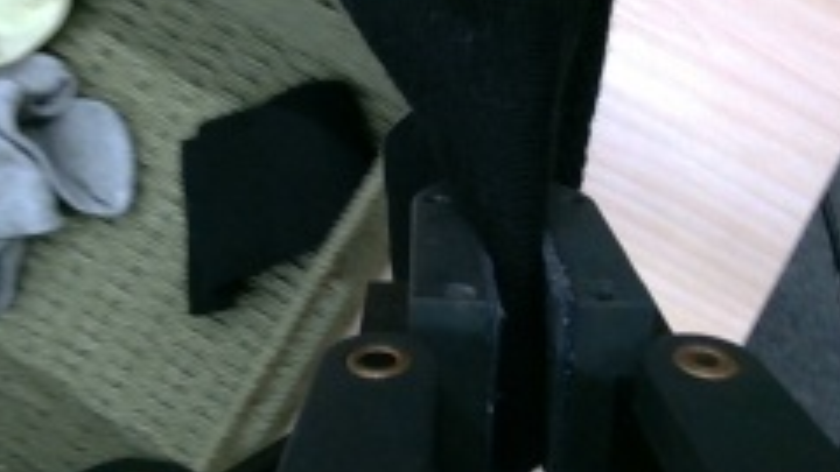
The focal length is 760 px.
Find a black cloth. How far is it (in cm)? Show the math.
Position in the image: (278, 159)
Edge pixels: (237, 114), (294, 257)
Apparent size = sqrt((294 - 237)**2 + (257 - 114)**2) = 154 px
Real size ~ 7.5 cm
Depth = focal length * real size / apparent size = 760 * 7.5 / 154 = 37.0 cm
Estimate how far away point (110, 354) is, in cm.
38.0
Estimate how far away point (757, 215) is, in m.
0.368
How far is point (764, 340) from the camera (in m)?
0.974
